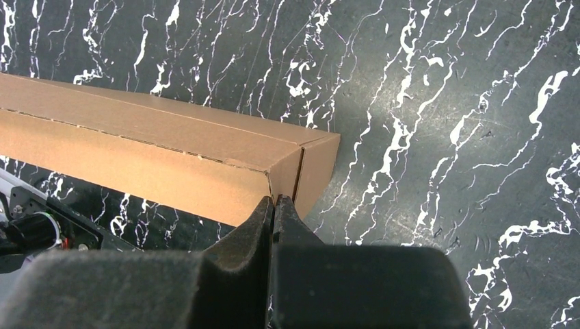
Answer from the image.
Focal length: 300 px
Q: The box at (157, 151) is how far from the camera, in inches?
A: Roughly 7.1 inches from the viewpoint.
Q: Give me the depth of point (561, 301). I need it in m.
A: Roughly 0.313 meters from the viewpoint.
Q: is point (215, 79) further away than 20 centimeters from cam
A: Yes
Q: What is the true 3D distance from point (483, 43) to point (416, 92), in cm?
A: It's about 7.6 centimeters.
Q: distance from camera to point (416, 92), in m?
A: The depth is 0.317 meters.
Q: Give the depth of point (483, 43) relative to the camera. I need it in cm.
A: I'd say 29.3 centimeters.
